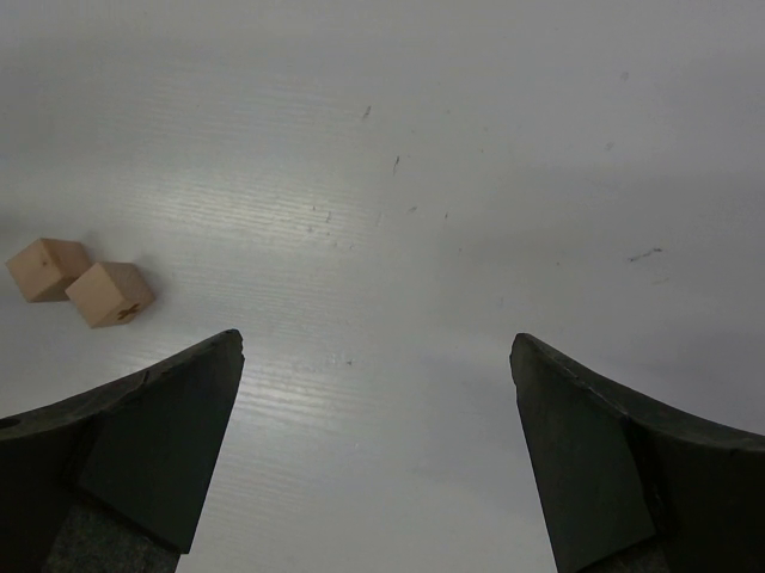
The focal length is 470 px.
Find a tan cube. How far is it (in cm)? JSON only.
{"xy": [110, 293], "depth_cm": 27.5}
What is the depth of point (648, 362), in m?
0.259
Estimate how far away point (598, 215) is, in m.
0.262
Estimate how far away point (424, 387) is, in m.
0.277
